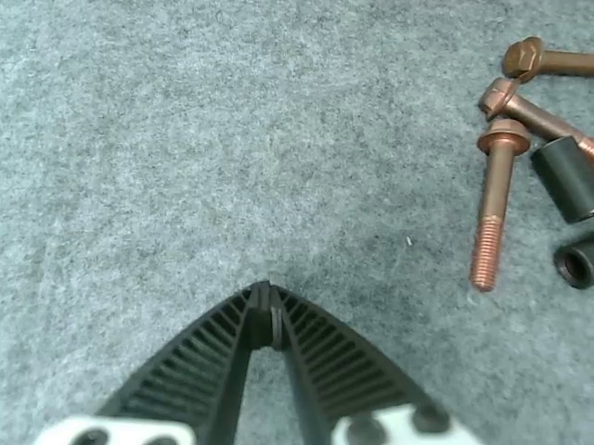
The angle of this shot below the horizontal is 69°.
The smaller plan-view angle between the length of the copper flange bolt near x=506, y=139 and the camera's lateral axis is 79°.
